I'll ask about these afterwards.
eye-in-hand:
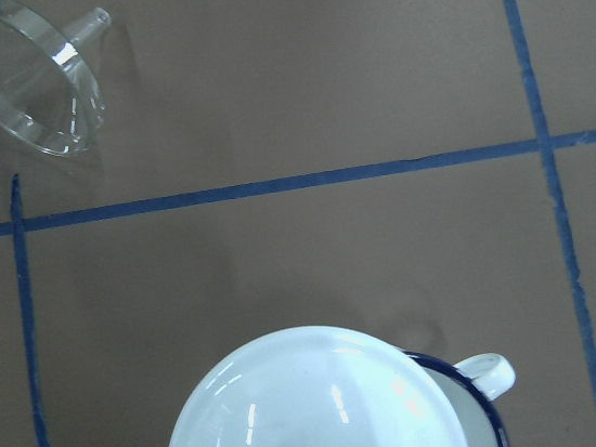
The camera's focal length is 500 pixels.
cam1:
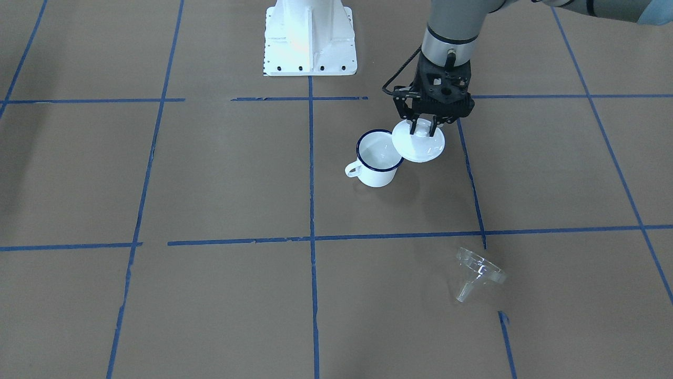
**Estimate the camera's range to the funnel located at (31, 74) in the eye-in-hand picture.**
39.0 centimetres

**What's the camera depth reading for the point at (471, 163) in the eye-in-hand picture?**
37.9 centimetres

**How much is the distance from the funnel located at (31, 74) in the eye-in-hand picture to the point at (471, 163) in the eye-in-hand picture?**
34.5 centimetres

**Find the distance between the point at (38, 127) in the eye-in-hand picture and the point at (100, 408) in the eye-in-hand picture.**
21.8 centimetres

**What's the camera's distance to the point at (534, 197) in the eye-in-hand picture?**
37.6 centimetres

